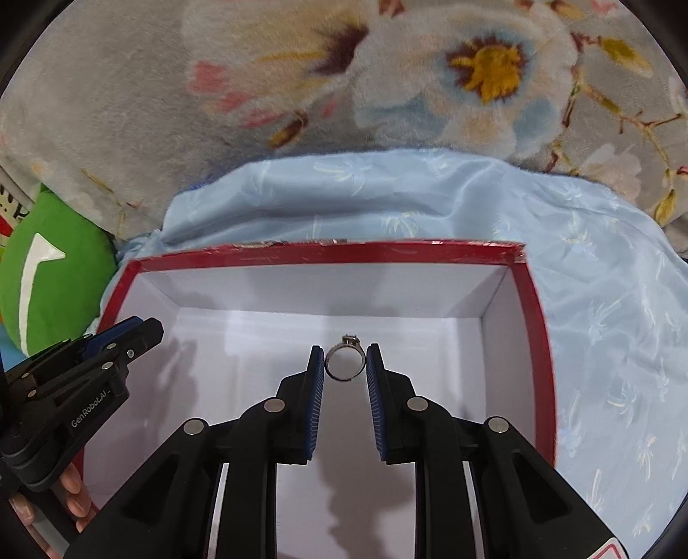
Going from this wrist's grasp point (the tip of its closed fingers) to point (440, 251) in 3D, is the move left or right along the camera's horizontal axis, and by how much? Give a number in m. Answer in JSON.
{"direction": "right", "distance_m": 0.051}

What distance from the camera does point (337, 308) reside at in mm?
210

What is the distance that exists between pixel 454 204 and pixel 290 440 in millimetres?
226

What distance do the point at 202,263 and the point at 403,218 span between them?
0.173m

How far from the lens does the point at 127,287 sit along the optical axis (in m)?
0.195

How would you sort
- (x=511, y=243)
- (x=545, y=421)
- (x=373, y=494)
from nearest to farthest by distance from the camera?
(x=545, y=421) < (x=511, y=243) < (x=373, y=494)

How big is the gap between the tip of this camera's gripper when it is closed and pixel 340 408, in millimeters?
75

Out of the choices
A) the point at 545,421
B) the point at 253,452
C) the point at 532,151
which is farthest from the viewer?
the point at 532,151

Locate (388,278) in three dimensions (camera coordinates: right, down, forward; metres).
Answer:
(0.027, -0.007, 0.167)

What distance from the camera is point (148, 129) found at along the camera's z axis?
0.621 feet

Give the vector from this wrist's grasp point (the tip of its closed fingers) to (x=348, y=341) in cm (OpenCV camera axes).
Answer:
(0.0, -1.0, 0.4)

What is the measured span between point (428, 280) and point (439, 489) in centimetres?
13.2

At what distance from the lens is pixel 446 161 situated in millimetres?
213

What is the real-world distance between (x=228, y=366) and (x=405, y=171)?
9.25 inches

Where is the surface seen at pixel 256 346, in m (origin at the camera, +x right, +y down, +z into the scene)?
(-0.079, 0.050, 0.223)

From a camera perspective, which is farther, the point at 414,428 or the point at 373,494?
the point at 373,494

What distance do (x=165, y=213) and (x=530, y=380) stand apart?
1.423ft

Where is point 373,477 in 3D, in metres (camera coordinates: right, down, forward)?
(0.019, 0.131, 0.151)

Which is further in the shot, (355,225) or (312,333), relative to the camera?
(355,225)

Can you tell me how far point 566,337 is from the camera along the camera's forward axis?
6.70 inches

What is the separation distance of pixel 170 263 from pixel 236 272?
0.223 ft

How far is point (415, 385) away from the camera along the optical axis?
182mm

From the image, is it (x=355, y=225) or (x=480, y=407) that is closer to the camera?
(x=480, y=407)

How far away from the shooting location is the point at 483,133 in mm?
197

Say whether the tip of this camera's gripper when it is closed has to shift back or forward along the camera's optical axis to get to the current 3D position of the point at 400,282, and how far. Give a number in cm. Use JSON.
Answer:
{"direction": "forward", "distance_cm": 3.9}

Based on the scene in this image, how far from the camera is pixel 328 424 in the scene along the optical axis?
0.583 ft

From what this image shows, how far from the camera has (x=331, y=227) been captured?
0.822 ft
